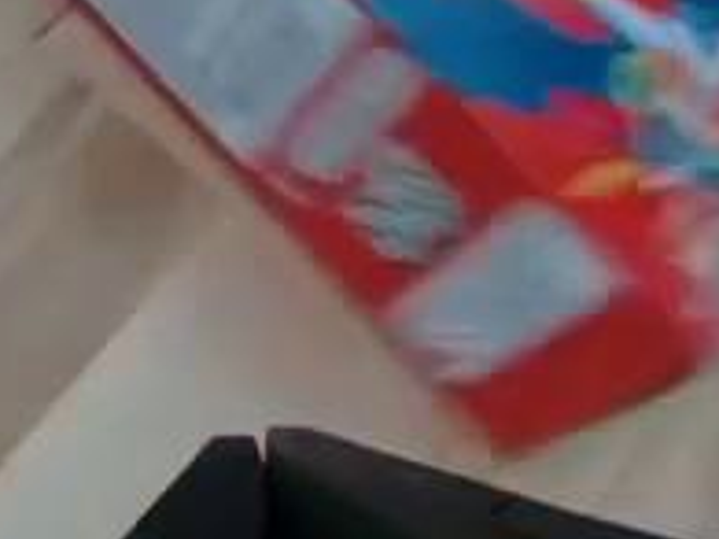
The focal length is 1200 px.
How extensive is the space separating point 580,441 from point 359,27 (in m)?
0.077

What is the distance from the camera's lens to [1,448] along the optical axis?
0.145 m

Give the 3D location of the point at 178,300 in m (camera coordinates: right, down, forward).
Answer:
(-0.026, 0.005, 0.168)

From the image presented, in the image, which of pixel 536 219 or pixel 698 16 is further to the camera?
pixel 698 16

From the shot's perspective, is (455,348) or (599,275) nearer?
(599,275)

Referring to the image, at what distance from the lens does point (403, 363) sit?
0.184 meters

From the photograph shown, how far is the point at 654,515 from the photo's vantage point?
19.5cm

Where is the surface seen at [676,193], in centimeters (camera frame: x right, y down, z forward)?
(4.1, -1.0, 16.7)

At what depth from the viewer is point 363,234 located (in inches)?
6.98

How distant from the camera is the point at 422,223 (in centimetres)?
17.0

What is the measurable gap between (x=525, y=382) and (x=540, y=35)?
0.160 ft

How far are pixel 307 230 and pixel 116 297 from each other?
0.111 feet

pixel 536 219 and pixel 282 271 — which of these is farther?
pixel 282 271

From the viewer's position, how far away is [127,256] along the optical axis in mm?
167

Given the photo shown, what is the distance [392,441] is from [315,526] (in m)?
0.094

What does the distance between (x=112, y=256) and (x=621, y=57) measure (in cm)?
7.5

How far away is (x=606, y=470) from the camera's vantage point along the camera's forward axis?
0.194 meters

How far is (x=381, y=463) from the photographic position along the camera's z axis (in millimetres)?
94

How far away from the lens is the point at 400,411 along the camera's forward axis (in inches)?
7.08

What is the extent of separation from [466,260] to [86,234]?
0.053 m

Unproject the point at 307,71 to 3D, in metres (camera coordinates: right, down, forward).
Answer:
(-0.008, -0.027, 0.166)
